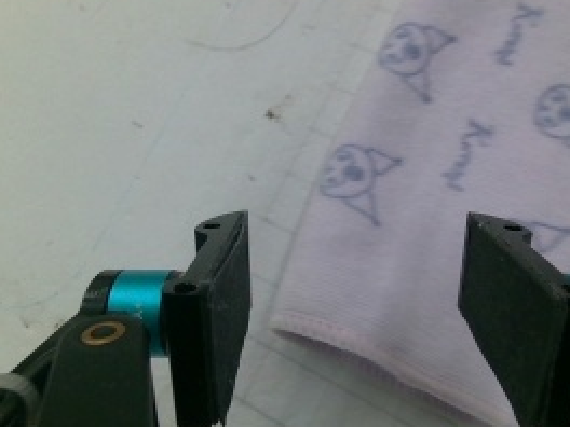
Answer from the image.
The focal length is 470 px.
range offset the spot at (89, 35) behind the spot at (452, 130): 0.05 m
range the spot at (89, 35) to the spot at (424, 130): 0.15 m
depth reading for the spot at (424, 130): 0.17 m
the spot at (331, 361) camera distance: 0.15 m
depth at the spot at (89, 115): 0.20 m
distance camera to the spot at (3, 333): 0.18 m
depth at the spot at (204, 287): 0.07 m
